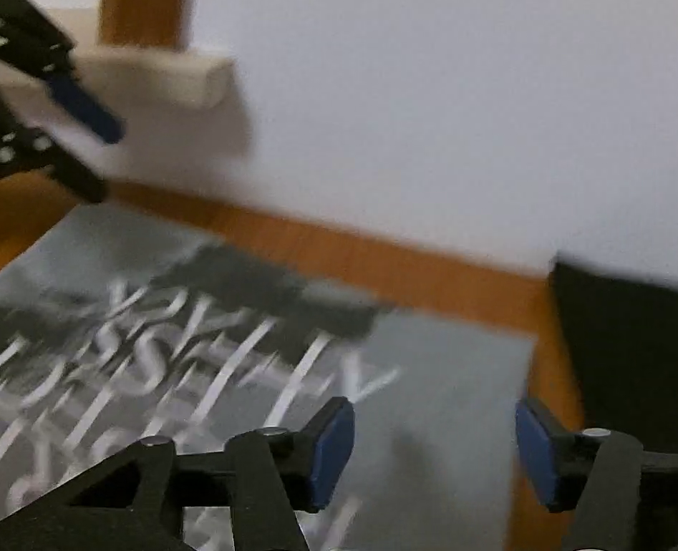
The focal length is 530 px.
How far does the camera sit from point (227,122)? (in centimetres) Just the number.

38.8

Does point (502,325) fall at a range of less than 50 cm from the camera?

yes

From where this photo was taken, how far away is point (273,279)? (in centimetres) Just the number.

34.7

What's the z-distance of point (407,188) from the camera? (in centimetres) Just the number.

38.8

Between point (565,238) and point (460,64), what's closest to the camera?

point (460,64)

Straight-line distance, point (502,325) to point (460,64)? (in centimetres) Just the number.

18.6

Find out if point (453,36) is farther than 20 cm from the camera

yes

